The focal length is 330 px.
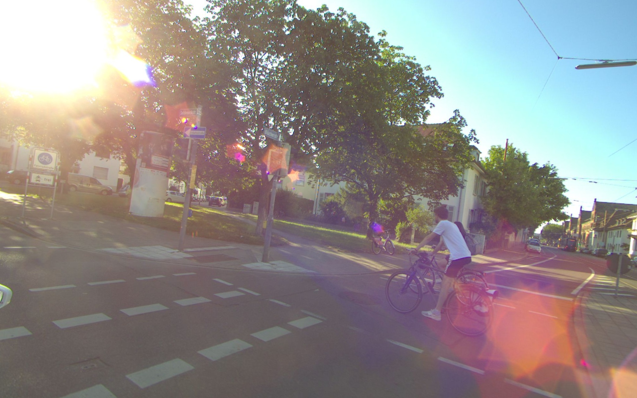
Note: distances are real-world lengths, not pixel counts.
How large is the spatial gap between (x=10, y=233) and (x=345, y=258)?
380 inches

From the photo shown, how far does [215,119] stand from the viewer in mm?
14259

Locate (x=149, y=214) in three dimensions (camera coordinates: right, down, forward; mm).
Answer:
(-7304, 667, 14211)

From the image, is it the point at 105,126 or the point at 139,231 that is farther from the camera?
the point at 105,126

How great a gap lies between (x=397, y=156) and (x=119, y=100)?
506 inches

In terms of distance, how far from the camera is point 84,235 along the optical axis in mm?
9310

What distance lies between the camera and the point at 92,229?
1068 cm

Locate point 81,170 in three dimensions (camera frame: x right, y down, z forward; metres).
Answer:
(-30.75, -3.58, 42.83)

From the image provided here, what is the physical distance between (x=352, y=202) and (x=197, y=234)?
82.0ft

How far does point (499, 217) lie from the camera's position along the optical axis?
1252 inches

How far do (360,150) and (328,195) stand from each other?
26033 millimetres

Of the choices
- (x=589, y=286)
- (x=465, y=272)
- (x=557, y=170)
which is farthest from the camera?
(x=557, y=170)

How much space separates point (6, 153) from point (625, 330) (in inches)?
2167

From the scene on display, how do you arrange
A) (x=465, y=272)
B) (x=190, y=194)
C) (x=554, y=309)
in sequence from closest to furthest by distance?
(x=465, y=272), (x=554, y=309), (x=190, y=194)

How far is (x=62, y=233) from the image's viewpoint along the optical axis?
9.22m

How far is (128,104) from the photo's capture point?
1564 centimetres

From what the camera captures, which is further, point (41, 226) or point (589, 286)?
point (589, 286)

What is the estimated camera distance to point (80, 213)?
14763 millimetres

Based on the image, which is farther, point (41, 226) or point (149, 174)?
point (149, 174)

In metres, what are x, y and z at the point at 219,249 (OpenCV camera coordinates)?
(-2.98, 1.48, 9.86)

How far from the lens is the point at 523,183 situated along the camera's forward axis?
3838cm

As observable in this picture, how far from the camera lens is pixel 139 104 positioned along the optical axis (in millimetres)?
16563

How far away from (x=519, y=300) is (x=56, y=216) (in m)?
15.9
